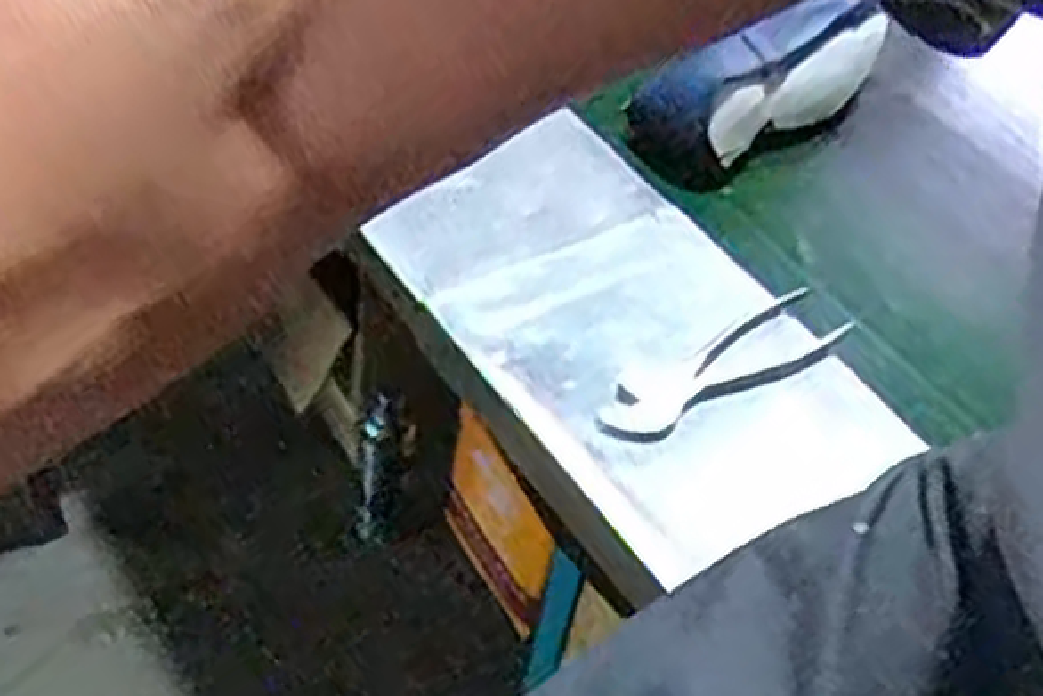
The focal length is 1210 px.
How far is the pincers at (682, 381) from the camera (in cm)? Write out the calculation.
Endpoints: (613, 438), (851, 320)
True size ≈ 17.6 cm
Size in the image = √((851 − 613)² + (438 − 320)²) = 266 px
Distance from the camera = focal length × true size ÷ size in the image = 1210 × 17.6 ÷ 266 = 80.1 cm
